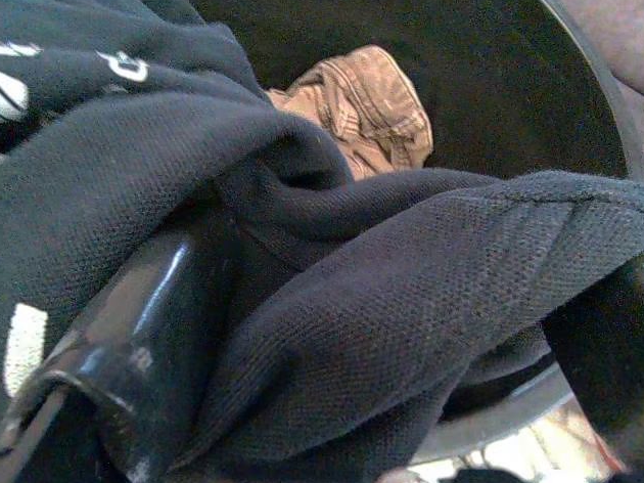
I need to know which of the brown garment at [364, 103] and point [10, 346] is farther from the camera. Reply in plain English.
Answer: Of the brown garment at [364, 103] and point [10, 346], the more distant from the viewpoint is the brown garment at [364, 103].
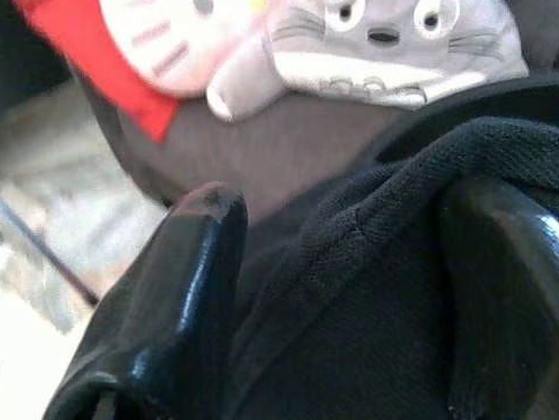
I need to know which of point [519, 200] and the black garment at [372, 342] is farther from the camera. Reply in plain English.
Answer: Of point [519, 200] and the black garment at [372, 342], the more distant from the viewpoint is the black garment at [372, 342].
